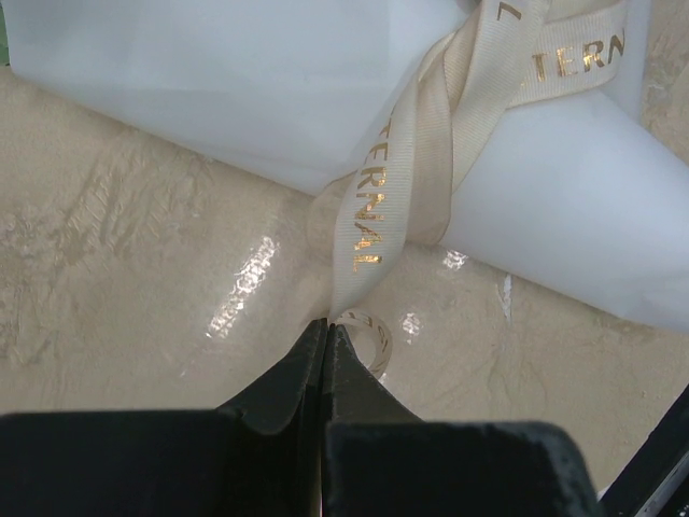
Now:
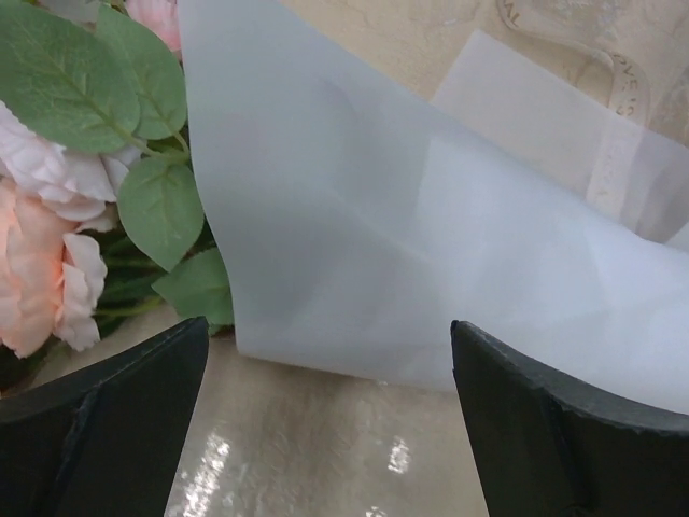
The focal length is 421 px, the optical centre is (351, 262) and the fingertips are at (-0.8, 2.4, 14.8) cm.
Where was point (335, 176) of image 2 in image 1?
out of view
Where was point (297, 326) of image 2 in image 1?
[62, 58]
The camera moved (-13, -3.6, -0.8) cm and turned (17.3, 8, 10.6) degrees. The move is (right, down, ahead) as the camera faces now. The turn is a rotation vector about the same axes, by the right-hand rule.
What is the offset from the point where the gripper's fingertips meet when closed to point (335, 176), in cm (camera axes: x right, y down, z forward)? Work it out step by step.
Match in image 1: out of view, so can't triangulate
Depth by eye ≈ 15.9 cm
Right of the camera = (x − centre x) × depth ÷ focal length = (335 − 351) × 15.9 ÷ 421 = -0.6 cm
Down from the camera = (y − centre y) × depth ÷ focal length = (176 − 262) × 15.9 ÷ 421 = -3.2 cm
From the fingertips = (right, down, depth) − fingertips = (-0.6, -3.2, 15.9) − (-0.8, 2.4, 14.8) = (0.2, -5.6, 1.1) cm
Between the fingers? no
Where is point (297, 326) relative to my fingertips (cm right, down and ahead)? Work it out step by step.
Match in image 1: (62, 58)
Lens distortion: small
With the camera's turn undone = (62, 58) rotated by (-17.3, -8, -10.6) degrees = (-29, 246)
Shift in x = -29 − 297 = -326 px
Pixels from centre = -29 − 351 = -380 px
Depth = (focal length × move right − pixels from centre × move ahead) ÷ shift = (421 × (-13) − (-380) × (-0.8)) ÷ (-326) = (-5473 − 304) ÷ (-326) = -5777 ÷ (-326) = 17.7 cm
Right of the camera = (x − centre x) × depth ÷ focal length = (297 − 351) × 17.7 ÷ 421 = -2.3 cm
Down from the camera = (y − centre y) × depth ÷ focal length = (326 − 262) × 17.7 ÷ 421 = 2.7 cm
From the fingertips = (right, down, depth) − fingertips = (-2.3, 2.7, 17.7) − (-0.8, 2.4, 14.8) = (-1.5, 0.3, 2.9) cm
Between the fingers? no
